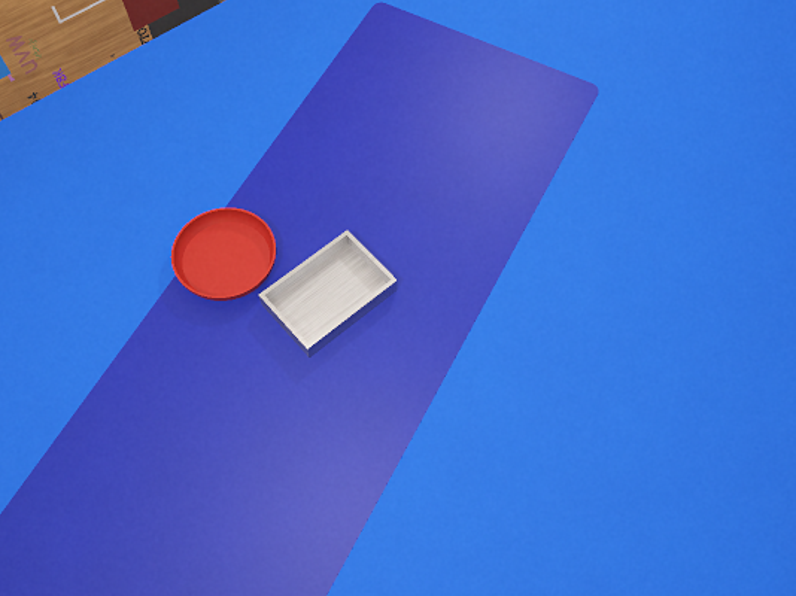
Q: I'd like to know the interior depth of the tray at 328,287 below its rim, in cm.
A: 1.4
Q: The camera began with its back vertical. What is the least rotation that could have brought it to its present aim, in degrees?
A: 63
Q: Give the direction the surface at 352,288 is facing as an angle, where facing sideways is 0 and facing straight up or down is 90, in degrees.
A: 90
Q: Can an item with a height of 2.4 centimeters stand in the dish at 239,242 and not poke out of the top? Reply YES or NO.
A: NO
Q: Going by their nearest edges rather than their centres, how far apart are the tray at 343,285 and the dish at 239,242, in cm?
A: 0.9
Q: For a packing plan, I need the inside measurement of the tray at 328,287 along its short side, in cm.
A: 5.6
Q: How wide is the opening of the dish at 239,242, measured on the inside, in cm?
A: 8.2
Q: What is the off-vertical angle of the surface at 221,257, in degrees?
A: 90
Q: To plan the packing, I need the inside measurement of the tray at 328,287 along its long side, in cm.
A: 8.5
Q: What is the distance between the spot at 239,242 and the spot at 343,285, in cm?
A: 9.8
